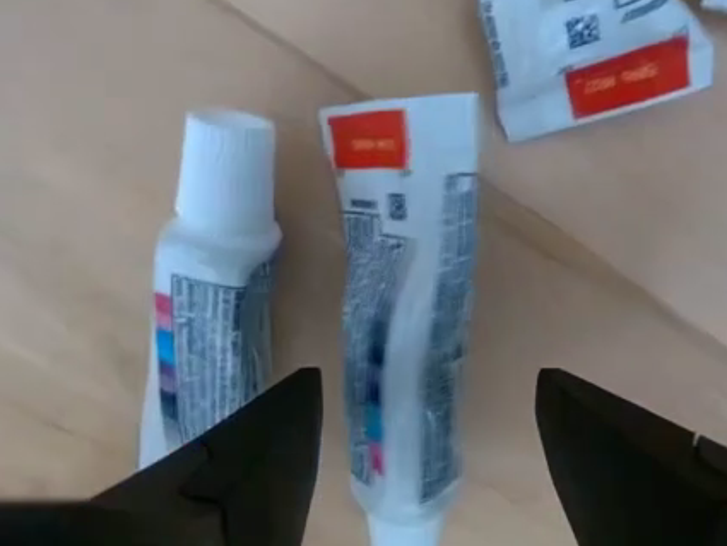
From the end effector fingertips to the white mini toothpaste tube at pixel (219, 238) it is 5.0 cm.
